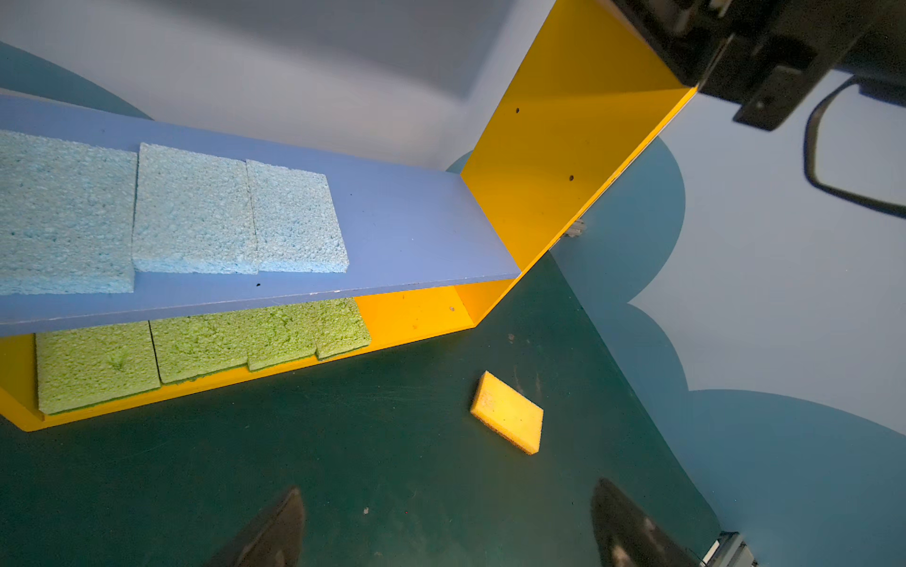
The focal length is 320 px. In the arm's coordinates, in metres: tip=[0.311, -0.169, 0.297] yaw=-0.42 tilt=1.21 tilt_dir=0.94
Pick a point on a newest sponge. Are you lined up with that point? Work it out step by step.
Newest sponge: at (67, 184)
Where the gripper would land if it went straight down: (295, 565)
Error right in the image ≈ -0.215 m
Error up in the image ≈ 0.181 m
Image right, in the arm's axes = (cos(yaw), sin(yaw)) = (cos(-0.42), sin(-0.42)) = (0.913, -0.408)
Image up, in the arm's axes = (-sin(yaw), cos(yaw)) = (0.408, 0.913)
Move = error right × image right + error up × image up = -0.215 × (0.913, -0.408) + 0.181 × (0.408, 0.913) = (-0.122, 0.253) m
Target = tip + move = (0.311, -0.169) + (-0.122, 0.253) = (0.189, 0.084) m
Length of the move = √((-0.122)² + 0.253²) = 0.281 m
Lined up (within 0.02 m)? 0.281 ≥ 0.02, so no
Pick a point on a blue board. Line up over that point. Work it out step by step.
Blue board: at (420, 237)
Where the gripper would land if it went straight down: (295, 565)
Error right in the image ≈ 0.042 m
Error up in the image ≈ 0.290 m
Image right, in the arm's axes = (cos(yaw), sin(yaw)) = (cos(-0.42), sin(-0.42)) = (0.913, -0.408)
Image up, in the arm's axes = (-sin(yaw), cos(yaw)) = (0.408, 0.913)
Move = error right × image right + error up × image up = 0.042 × (0.913, -0.408) + 0.290 × (0.408, 0.913) = (0.157, 0.248) m
Target = tip + move = (0.311, -0.169) + (0.157, 0.248) = (0.468, 0.079) m
Length of the move = √(0.157² + 0.248²) = 0.294 m
Lined up before moving (within 0.02 m)? 0.294 ≥ 0.02, so no
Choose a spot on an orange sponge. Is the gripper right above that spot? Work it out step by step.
Orange sponge: at (501, 406)
Where the gripper would land if it went straight down: (295, 565)
Error right in the image ≈ 0.243 m
Error up in the image ≈ 0.182 m
Image right, in the arm's axes = (cos(yaw), sin(yaw)) = (cos(-0.42), sin(-0.42)) = (0.913, -0.408)
Image up, in the arm's axes = (-sin(yaw), cos(yaw)) = (0.408, 0.913)
Move = error right × image right + error up × image up = 0.243 × (0.913, -0.408) + 0.182 × (0.408, 0.913) = (0.296, 0.067) m
Target = tip + move = (0.311, -0.169) + (0.296, 0.067) = (0.607, -0.102) m
Length of the move = √(0.296² + 0.067²) = 0.303 m
Lined up (within 0.02 m)? 0.303 ≥ 0.02, so no
